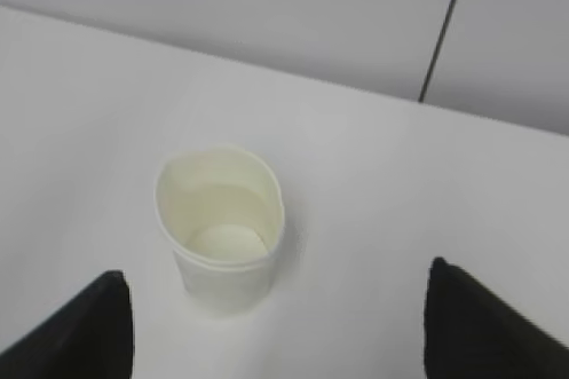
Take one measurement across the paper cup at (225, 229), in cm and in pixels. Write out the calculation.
Real span ≈ 9.4 cm
Opposite edges: (206, 151), (245, 308)
Span in the image = √((245 − 206)² + (308 − 151)²) = 162 px
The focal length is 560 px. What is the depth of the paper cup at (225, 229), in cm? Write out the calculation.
Distance = focal length × real span / span in the image = 560 × 9.4 / 162 = 32.5 cm
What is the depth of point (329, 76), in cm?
48.7
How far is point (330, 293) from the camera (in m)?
0.35
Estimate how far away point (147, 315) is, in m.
0.34
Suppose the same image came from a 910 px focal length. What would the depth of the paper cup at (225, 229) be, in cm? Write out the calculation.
Distance = focal length × real span / span in the image = 910 × 9.4 / 162 = 52.8 cm
